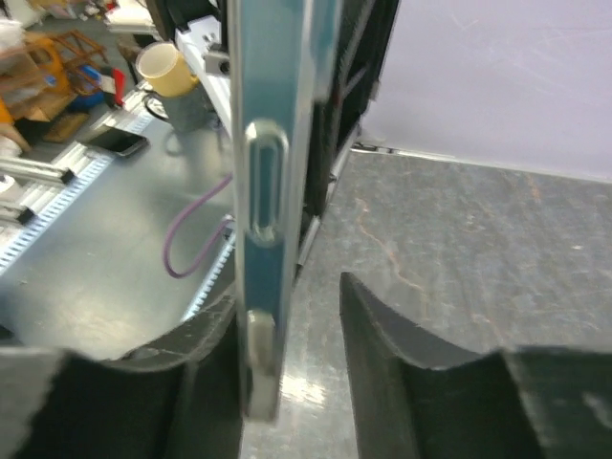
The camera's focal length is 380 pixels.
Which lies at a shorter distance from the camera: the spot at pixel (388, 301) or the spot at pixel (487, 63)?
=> The spot at pixel (388, 301).
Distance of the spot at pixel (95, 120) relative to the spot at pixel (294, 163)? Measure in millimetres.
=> 2739 millimetres.
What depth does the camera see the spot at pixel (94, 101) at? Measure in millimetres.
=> 2409 millimetres.
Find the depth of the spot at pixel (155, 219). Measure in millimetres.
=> 645 millimetres.
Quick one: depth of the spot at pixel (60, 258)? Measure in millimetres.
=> 606 millimetres.
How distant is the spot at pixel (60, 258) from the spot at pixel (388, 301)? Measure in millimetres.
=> 525 millimetres.
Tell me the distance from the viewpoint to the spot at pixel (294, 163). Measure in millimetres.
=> 68 millimetres.
